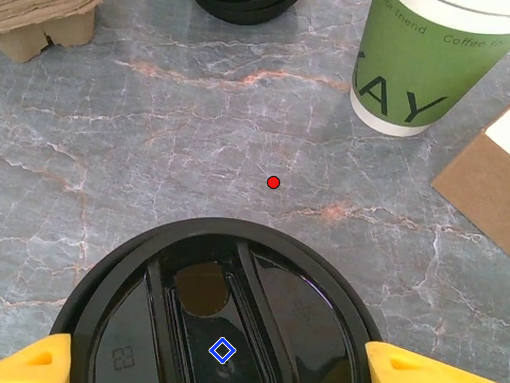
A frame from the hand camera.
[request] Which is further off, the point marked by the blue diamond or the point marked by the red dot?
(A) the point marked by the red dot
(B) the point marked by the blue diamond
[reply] A
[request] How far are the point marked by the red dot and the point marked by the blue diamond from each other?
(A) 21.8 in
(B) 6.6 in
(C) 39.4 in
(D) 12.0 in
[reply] B
